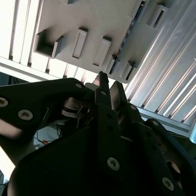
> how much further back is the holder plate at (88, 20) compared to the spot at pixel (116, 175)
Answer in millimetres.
226
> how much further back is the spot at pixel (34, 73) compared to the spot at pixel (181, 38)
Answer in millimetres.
49
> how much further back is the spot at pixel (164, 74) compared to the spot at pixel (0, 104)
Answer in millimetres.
277
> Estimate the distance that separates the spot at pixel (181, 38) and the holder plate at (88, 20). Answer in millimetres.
179
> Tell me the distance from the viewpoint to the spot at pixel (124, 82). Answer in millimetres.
356
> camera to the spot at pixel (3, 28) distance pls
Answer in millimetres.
306
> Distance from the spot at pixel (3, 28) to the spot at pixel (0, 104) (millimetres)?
304
